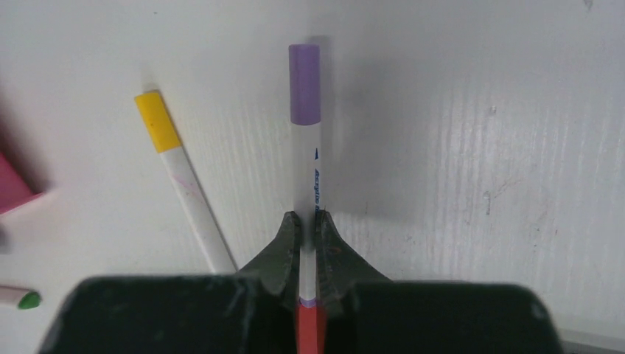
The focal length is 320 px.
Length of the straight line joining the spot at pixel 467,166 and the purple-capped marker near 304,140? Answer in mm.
72 mm
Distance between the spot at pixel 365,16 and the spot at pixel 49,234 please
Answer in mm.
250 mm
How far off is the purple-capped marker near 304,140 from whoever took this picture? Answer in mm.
127 mm
